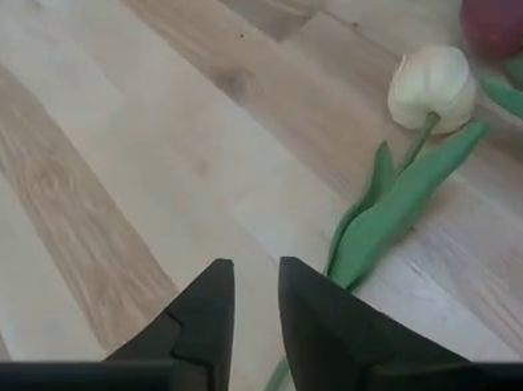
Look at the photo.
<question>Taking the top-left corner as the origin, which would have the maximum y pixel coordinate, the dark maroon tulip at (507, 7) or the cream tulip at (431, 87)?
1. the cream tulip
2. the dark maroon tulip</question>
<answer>1</answer>
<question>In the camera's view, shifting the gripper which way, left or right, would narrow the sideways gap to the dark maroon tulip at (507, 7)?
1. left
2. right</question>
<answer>2</answer>
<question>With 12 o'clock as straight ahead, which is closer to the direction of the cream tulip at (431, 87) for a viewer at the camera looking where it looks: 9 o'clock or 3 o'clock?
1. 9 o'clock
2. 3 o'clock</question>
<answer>2</answer>
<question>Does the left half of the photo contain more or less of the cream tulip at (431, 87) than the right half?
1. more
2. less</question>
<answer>2</answer>
